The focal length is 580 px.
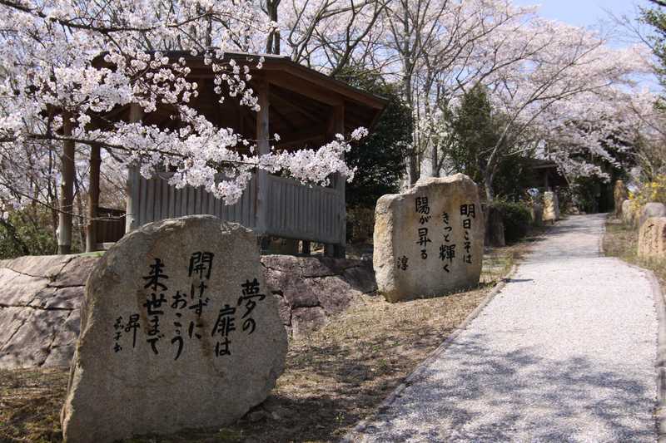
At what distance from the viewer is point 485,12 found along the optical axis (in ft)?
63.1

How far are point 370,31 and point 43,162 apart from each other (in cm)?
1424

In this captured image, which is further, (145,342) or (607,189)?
(607,189)

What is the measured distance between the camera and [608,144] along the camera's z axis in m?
26.5

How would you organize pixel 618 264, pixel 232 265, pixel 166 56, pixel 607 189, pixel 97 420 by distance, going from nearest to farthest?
1. pixel 97 420
2. pixel 232 265
3. pixel 166 56
4. pixel 618 264
5. pixel 607 189

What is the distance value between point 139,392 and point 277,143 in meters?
9.40

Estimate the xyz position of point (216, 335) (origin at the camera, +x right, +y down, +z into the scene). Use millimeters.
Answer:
(-916, 900, 4562)

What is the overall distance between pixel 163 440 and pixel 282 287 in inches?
189

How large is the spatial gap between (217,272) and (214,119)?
868 cm

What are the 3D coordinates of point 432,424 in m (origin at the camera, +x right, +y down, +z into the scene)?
(0.78, 1.59, 4.54)

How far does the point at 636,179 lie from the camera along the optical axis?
24.6m

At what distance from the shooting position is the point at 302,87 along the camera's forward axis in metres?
9.74

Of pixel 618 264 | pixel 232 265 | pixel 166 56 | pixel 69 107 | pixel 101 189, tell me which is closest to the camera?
pixel 232 265

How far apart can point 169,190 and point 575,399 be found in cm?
653

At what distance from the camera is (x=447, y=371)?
5.67 metres

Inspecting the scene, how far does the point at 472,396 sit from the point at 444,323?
2463 millimetres

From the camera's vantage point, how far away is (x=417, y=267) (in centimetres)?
928

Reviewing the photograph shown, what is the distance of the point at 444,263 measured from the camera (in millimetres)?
9328

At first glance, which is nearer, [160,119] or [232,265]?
[232,265]

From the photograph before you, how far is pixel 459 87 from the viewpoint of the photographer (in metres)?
20.8

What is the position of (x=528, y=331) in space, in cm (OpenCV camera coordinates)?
(228, 129, 677)

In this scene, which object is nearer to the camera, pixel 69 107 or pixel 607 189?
pixel 69 107

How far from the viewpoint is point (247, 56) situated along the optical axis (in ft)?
28.8
